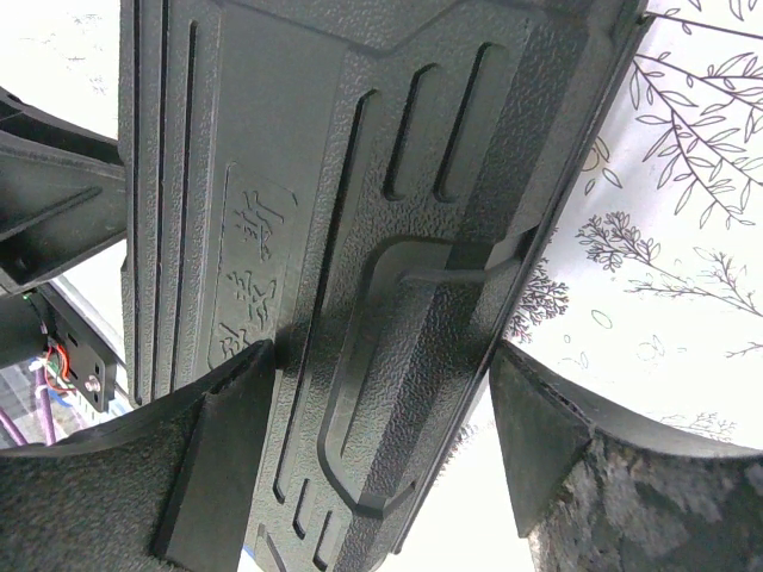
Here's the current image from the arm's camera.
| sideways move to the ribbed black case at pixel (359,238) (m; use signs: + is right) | -0.006 |
